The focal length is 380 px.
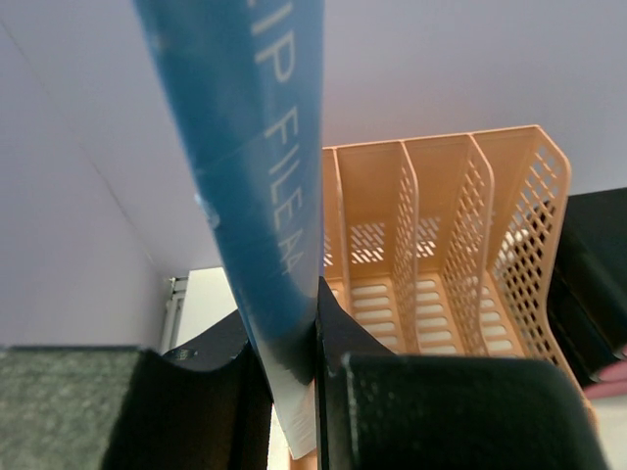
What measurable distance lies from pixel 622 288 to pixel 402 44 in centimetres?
35.9

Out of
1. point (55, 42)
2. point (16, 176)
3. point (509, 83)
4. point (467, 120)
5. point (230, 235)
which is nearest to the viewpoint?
point (230, 235)

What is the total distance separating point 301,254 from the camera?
0.083m

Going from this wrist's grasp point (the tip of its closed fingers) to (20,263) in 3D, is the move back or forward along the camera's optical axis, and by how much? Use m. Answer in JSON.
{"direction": "forward", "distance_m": 0.228}

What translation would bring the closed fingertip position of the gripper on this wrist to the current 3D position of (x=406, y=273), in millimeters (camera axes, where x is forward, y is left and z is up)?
(369, -133, -31)

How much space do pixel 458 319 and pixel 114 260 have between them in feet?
1.665

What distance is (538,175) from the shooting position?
45.1cm

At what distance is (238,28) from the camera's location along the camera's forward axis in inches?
1.80

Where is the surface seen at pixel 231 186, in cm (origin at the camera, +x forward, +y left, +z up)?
(6.0, 1.3, 0.8)

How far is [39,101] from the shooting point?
1.432 feet

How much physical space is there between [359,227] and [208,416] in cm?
51.4

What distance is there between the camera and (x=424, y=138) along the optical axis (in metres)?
0.449

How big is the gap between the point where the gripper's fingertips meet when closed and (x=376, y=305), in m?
0.484

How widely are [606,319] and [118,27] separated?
2.007 ft

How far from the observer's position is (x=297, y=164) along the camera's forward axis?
6.7cm

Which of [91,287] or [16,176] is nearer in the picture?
[16,176]

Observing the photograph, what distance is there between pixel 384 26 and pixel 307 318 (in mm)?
437

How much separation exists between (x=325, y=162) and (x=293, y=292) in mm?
388

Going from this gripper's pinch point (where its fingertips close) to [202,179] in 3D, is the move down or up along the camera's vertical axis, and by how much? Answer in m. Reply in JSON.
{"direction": "up", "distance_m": 0.027}

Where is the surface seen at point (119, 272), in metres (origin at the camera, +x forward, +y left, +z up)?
(0.558, 0.282, -0.052)

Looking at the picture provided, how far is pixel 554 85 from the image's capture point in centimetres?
50.1

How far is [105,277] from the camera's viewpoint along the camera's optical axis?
51.9 cm

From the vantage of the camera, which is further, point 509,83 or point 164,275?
point 164,275

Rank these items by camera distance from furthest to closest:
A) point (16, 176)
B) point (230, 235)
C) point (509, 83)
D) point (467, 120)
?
point (467, 120), point (509, 83), point (16, 176), point (230, 235)

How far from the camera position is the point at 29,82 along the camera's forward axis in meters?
0.423

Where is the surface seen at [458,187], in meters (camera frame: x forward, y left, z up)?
(0.498, -0.191, 0.065)
